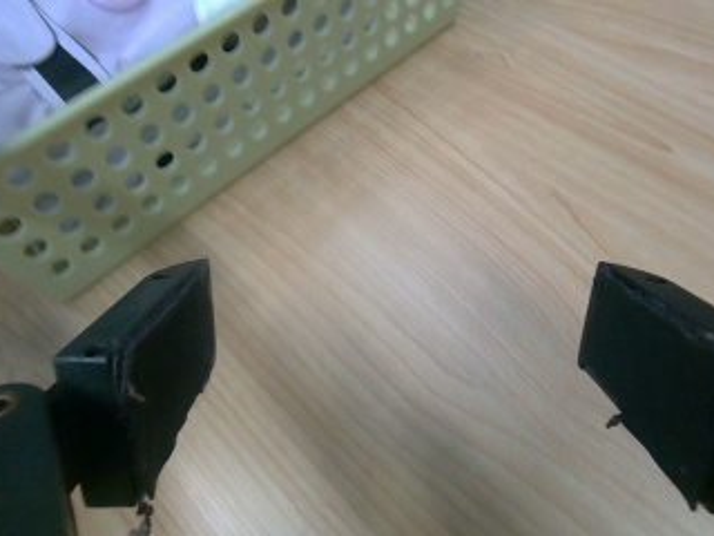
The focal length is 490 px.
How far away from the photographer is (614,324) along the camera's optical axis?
90mm

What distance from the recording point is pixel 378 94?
26.5 cm

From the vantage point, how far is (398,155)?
0.798 ft

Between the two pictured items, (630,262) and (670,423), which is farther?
(630,262)

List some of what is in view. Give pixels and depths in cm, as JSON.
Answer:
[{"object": "glove", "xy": [1, 68], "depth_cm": 19.4}, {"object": "basket wall", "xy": [168, 144], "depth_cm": 19.5}]

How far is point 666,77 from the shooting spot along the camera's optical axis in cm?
25.7

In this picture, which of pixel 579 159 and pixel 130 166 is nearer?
pixel 130 166

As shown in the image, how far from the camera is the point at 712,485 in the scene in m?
0.070

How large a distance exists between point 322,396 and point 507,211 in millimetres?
117

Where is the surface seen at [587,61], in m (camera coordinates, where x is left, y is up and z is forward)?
(-0.127, 0.113, 0.267)

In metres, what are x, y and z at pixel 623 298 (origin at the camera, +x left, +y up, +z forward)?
(-0.047, -0.005, 0.086)

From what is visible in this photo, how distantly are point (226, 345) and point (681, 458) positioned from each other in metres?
0.162

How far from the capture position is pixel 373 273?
211 millimetres

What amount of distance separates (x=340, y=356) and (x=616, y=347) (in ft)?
0.392

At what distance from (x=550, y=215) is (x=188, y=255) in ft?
0.542

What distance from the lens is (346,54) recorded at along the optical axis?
0.238 meters

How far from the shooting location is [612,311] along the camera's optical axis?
0.090 meters
